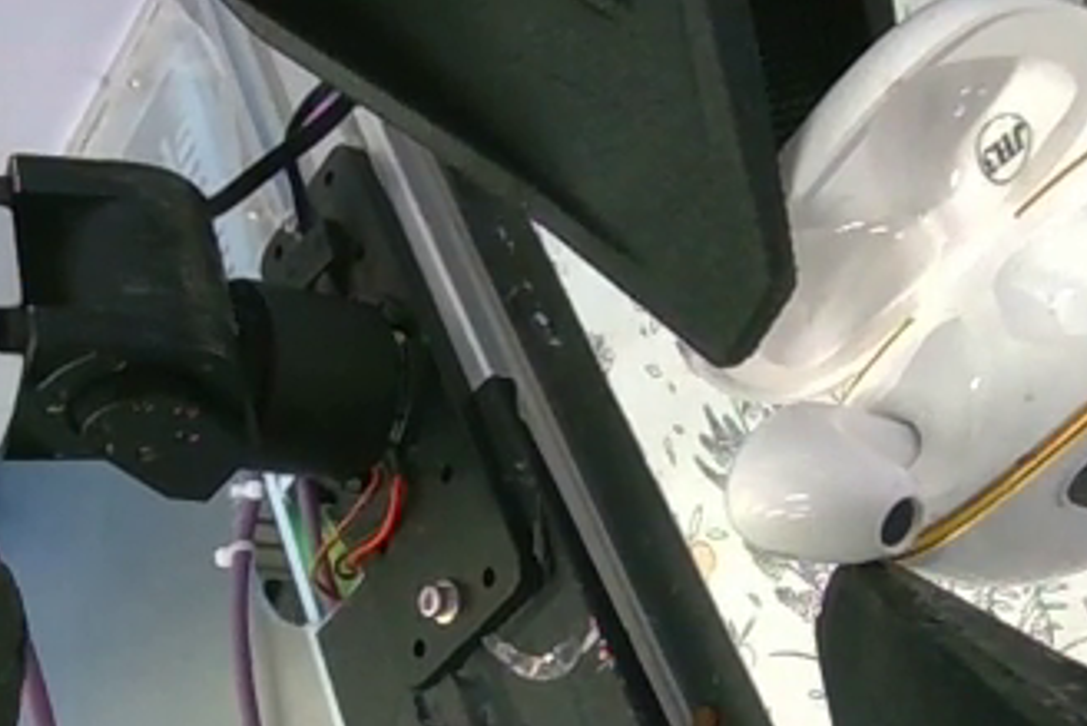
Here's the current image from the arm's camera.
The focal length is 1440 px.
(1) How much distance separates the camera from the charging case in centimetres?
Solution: About 12.9 cm.
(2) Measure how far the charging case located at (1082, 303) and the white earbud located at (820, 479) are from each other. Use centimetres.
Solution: About 2.8 cm.
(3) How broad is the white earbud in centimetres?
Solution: About 1.8 cm.
